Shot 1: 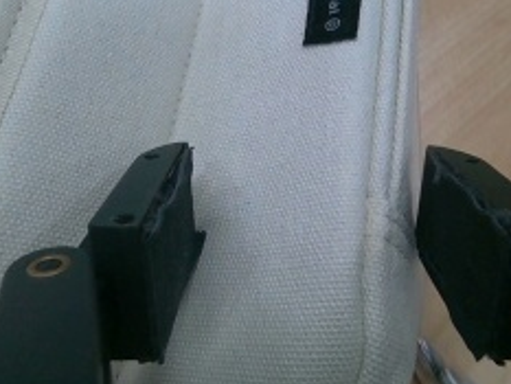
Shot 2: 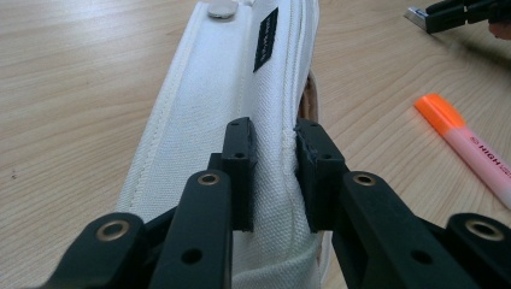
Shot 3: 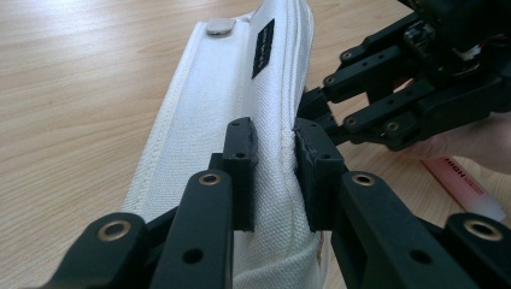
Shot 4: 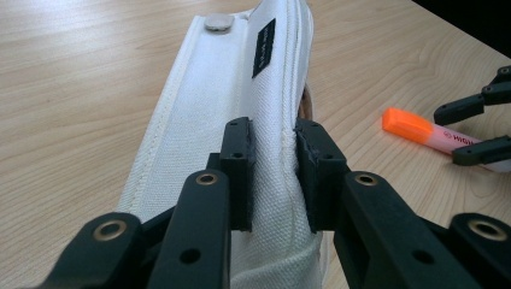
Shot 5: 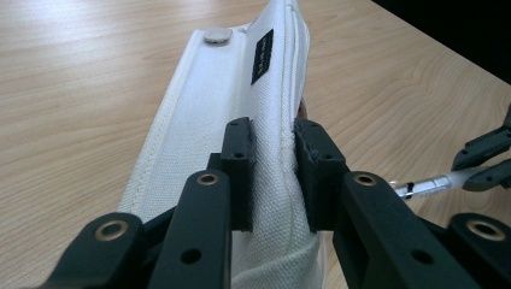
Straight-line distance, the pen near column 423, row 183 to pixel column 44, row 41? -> Around 324 mm
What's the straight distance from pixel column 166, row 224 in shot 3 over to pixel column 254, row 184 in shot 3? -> Around 32 mm
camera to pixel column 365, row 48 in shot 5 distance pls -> Around 374 mm
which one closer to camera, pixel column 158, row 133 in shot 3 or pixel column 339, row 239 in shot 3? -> Pixel column 339, row 239 in shot 3
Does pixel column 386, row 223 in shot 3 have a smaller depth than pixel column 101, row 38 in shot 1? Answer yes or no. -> Yes
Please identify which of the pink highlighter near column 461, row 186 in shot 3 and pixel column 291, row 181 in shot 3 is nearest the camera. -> Pixel column 291, row 181 in shot 3
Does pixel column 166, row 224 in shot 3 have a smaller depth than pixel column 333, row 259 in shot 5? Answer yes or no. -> Yes
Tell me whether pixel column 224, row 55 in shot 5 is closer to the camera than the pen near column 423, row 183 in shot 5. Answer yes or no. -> No
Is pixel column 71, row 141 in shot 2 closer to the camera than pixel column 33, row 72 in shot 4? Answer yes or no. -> Yes
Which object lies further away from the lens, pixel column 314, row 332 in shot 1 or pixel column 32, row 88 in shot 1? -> Pixel column 32, row 88 in shot 1
